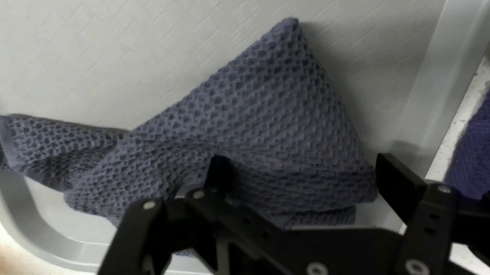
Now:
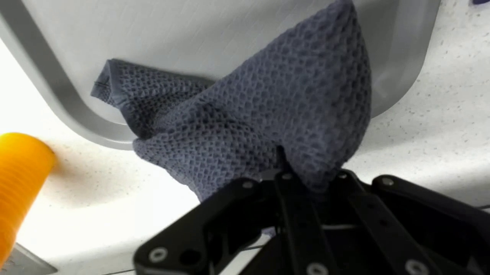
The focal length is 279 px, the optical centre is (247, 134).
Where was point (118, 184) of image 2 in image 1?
out of view
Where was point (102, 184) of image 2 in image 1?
out of view
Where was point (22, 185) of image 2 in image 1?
out of view
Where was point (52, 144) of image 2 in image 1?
out of view
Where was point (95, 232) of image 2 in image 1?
out of view
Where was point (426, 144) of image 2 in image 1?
out of view
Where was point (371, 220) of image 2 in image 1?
on the gripper
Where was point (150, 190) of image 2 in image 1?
out of view
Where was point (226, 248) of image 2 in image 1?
on the gripper
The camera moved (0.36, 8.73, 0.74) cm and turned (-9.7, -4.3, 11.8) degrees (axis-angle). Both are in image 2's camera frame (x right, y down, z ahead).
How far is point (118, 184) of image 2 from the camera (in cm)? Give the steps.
Same point in image 1: out of view, so can't triangulate
Depth ~ 32.5 cm
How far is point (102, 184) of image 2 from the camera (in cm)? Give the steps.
Same point in image 1: out of view, so can't triangulate
Depth ~ 32.5 cm
